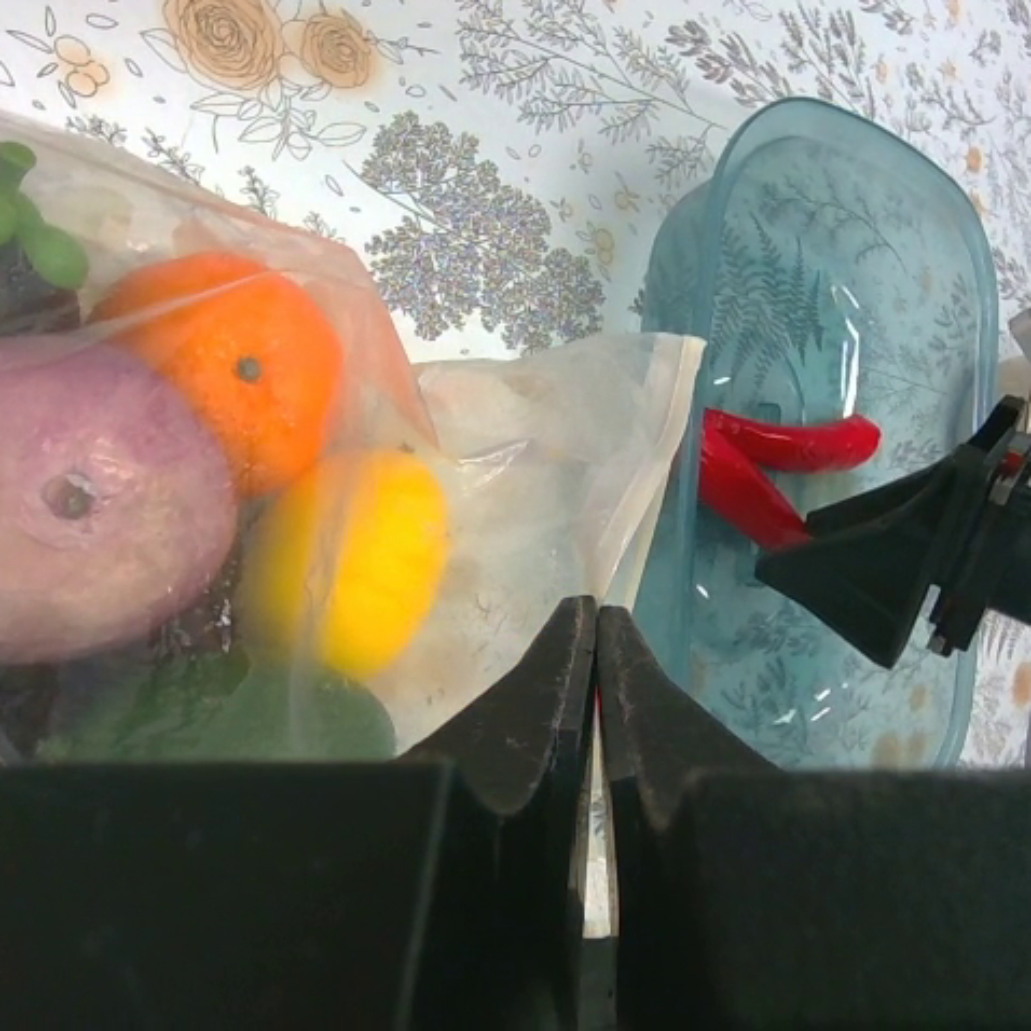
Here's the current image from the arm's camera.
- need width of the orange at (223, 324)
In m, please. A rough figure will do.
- That'd be about 0.07 m.
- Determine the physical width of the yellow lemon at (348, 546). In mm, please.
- Something like 63 mm.
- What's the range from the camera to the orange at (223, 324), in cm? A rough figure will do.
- Somewhere near 24 cm.
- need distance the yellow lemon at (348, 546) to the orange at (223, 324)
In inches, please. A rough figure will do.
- Looks like 3 in.
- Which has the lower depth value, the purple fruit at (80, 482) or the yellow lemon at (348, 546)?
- The purple fruit, by the look of it.
